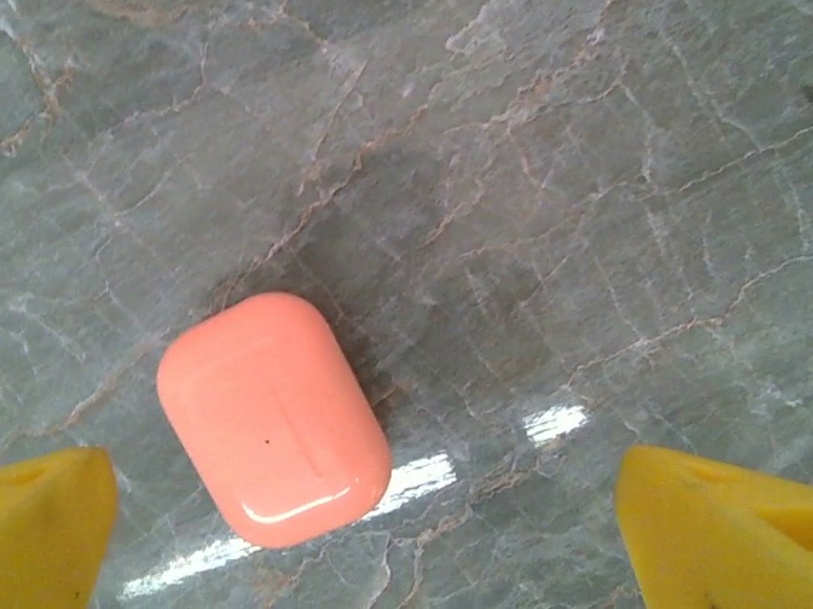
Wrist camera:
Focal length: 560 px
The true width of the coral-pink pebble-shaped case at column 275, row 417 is 43 millimeters.
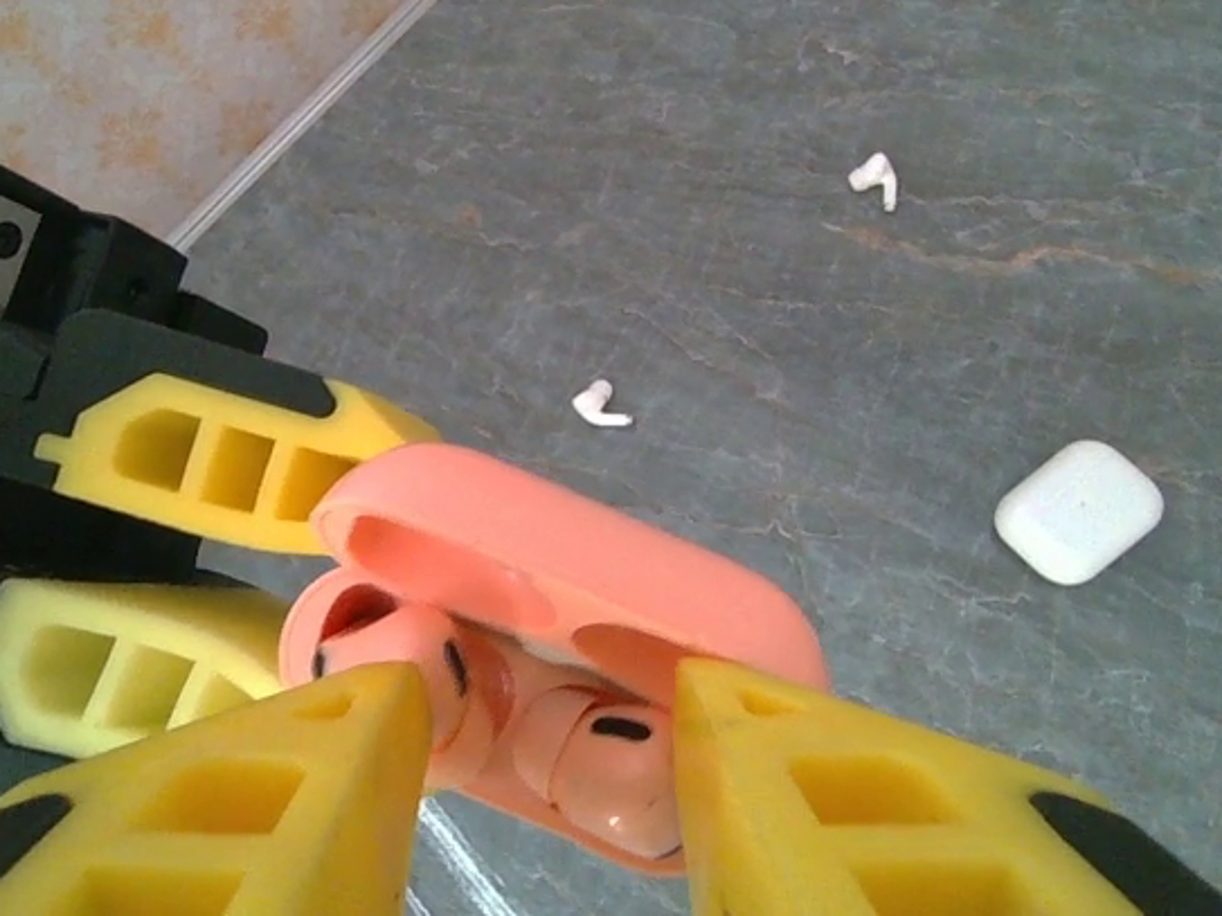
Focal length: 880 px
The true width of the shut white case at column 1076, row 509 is 60 millimeters.
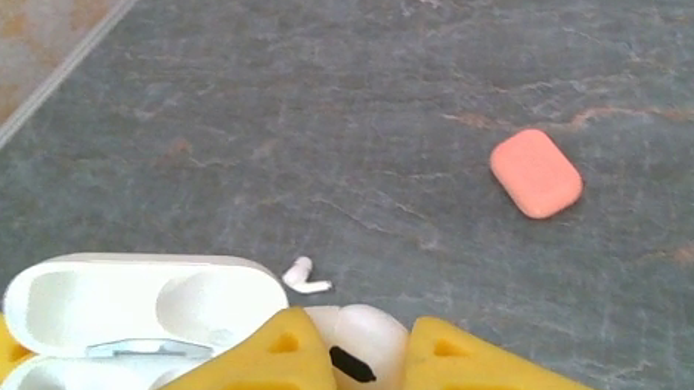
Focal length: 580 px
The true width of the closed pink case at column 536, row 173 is 46 millimeters.
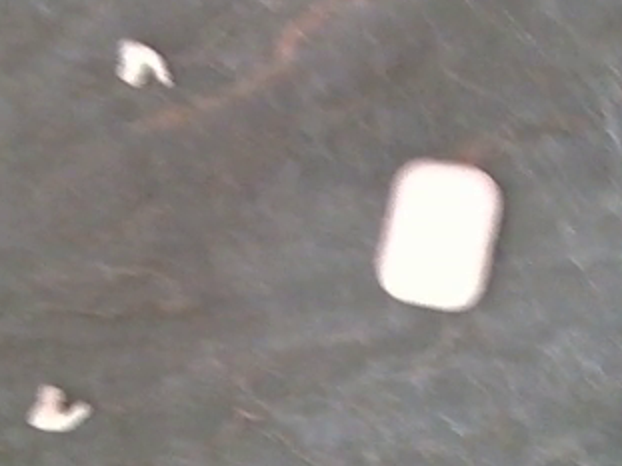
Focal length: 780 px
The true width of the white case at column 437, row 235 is 46 millimeters.
